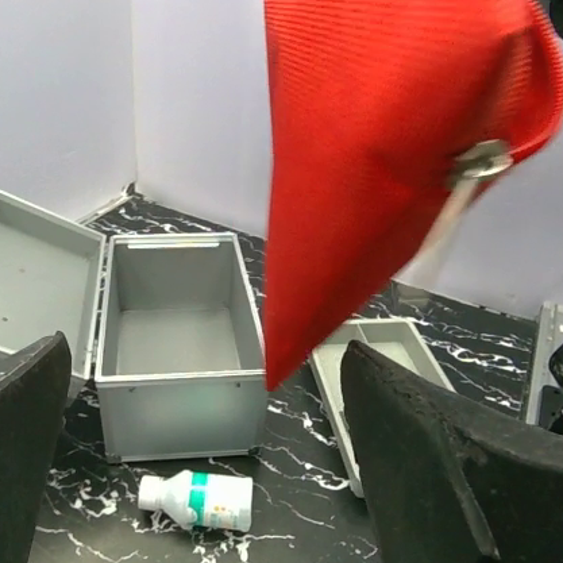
The longest visible dimension of the white bottle seen at 196,498 is four inches.
The estimated depth of the white bottle seen at 196,498 from the camera is eighteen inches.
